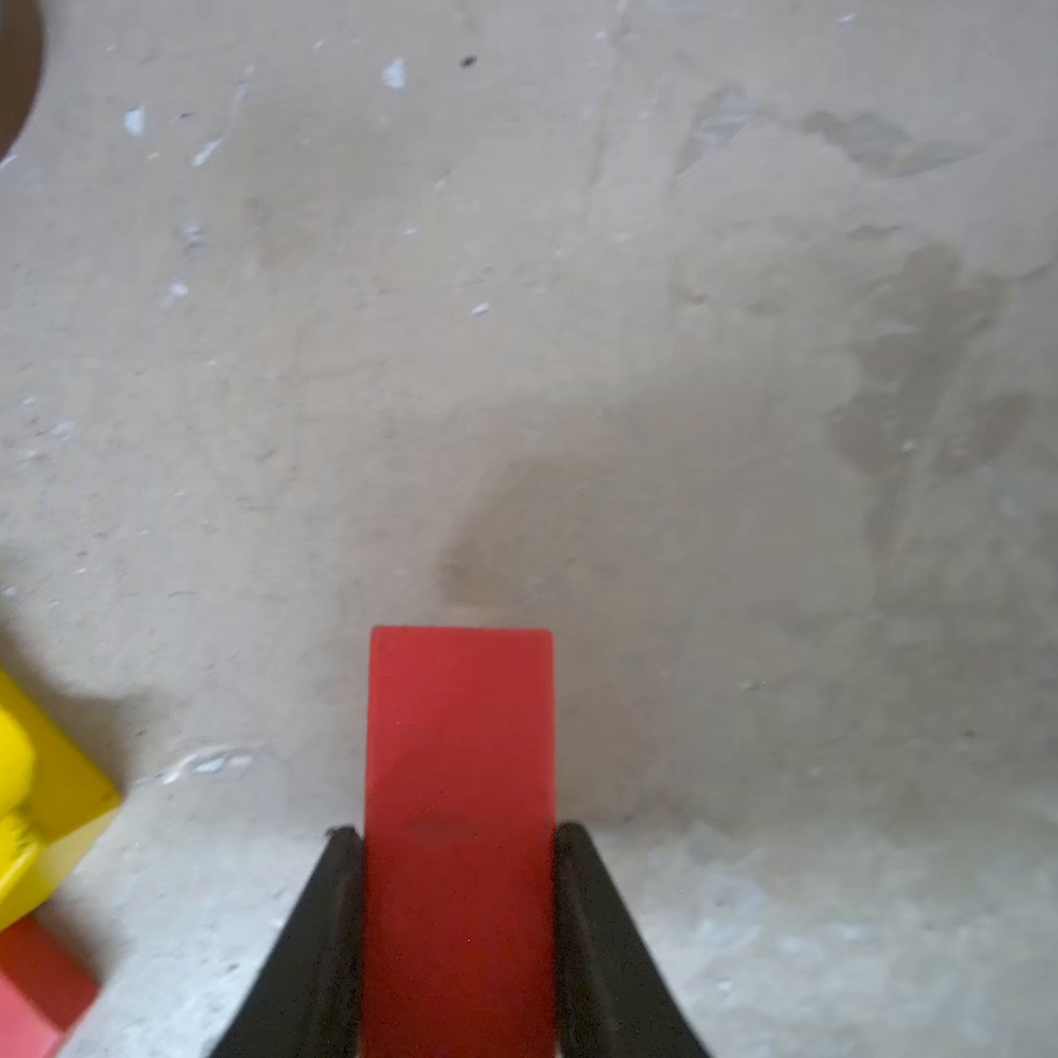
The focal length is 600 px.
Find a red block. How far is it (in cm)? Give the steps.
Pixel: (459, 942)
Edge pixels: (366, 842), (552, 843)
Size in pixels = √((552 - 366)² + (843 - 842)²) = 186 px
Actual size ≈ 2.7 cm
Depth = focal length · actual size / size in pixels = 600 · 2.7 / 186 = 8.7 cm
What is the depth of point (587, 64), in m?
0.158
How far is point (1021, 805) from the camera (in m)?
0.133
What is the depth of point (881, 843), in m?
0.133
